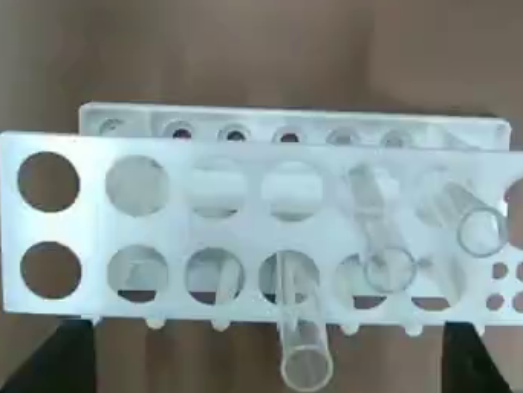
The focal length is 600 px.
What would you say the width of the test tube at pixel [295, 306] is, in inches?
0.6 in
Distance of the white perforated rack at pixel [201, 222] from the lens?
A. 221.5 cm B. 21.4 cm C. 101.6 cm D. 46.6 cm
B
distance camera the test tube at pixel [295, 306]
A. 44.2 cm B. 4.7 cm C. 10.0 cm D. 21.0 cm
D
